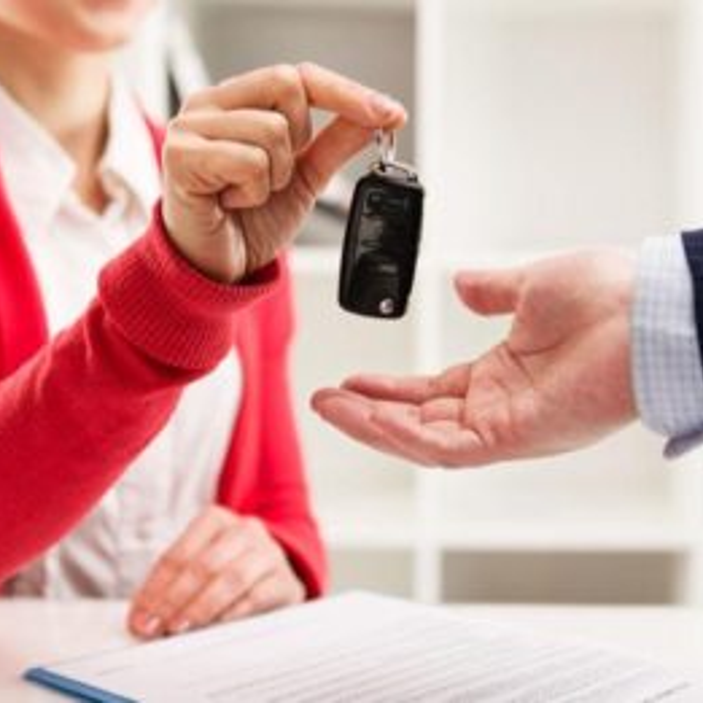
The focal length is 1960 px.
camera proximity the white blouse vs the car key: The car key
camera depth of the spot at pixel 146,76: 189.3 cm
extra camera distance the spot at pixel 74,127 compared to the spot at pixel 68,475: 32.2 cm
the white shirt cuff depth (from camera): 91.8 cm
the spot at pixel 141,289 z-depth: 98.8 cm
